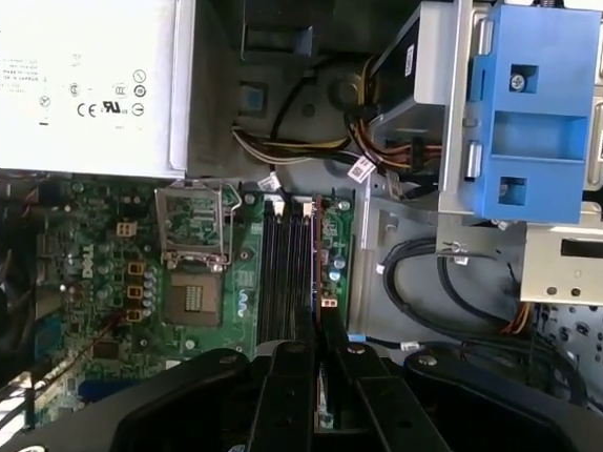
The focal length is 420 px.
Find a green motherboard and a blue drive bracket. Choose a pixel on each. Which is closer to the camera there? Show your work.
Green motherboard: pixel (159, 269), depth ≈ 31.8 cm
Blue drive bracket: pixel (533, 85), depth ≈ 15.9 cm
Depths: 15.9 < 31.8
Closer: blue drive bracket
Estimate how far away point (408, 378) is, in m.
0.10
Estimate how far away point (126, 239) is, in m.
0.32
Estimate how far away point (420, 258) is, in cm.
33.4
